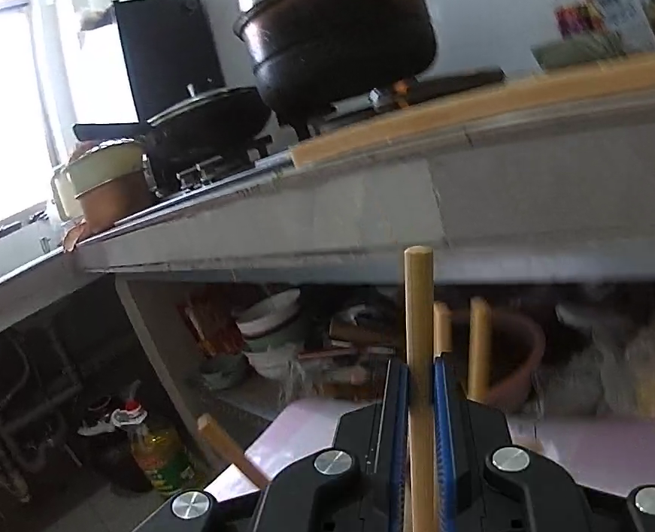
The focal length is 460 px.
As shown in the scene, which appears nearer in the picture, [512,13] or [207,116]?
[512,13]

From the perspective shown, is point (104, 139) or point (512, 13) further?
point (104, 139)

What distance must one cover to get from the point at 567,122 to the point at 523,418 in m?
0.32

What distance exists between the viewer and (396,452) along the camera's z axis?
3.27 inches

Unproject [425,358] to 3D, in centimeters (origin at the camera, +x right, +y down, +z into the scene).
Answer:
(2.6, 2.5, 12.0)

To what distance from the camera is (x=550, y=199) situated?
21.9cm

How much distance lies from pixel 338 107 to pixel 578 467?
566 millimetres

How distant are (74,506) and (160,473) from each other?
1.903ft

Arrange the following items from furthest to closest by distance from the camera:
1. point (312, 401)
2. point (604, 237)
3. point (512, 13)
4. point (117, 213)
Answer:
point (117, 213)
point (512, 13)
point (312, 401)
point (604, 237)

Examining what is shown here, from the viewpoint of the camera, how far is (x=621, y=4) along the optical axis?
447mm

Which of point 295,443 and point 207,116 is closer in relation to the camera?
point 295,443

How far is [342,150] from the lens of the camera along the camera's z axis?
1.040 ft

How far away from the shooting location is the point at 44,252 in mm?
1446

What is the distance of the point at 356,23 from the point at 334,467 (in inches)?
21.30

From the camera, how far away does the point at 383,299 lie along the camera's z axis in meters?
0.82

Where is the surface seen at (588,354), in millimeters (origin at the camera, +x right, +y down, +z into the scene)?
(318, 112, 500)

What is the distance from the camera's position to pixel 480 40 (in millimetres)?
733

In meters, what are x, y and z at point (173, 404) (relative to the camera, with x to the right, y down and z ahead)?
(-0.478, 0.411, 1.305)

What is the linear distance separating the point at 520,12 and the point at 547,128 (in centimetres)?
62.0

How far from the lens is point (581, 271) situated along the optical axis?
26.7cm

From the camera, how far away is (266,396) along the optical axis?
2.936ft

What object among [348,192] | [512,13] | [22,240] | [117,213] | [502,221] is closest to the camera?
[502,221]

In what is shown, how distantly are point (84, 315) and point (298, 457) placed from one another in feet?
4.18
